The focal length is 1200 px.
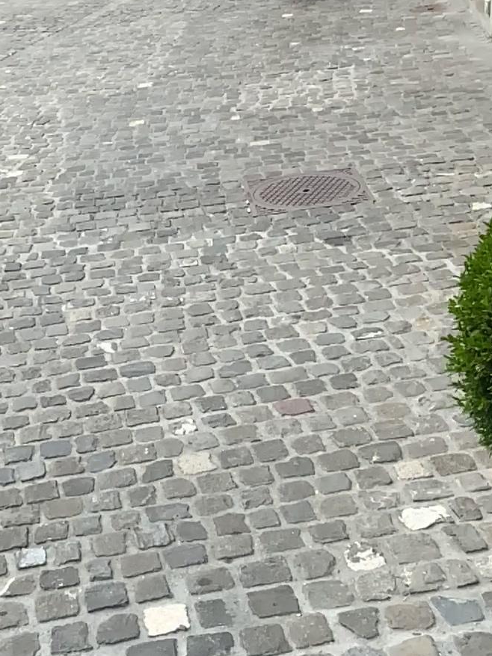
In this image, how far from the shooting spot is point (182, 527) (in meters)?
2.86

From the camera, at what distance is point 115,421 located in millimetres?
3403

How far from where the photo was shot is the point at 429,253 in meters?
4.37

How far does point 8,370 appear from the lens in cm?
378

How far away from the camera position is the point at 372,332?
12.5ft

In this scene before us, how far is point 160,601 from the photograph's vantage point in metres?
2.60

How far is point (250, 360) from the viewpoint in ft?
12.1

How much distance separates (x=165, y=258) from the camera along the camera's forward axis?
4.59 m

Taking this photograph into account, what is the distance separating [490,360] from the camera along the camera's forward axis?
61.1 inches
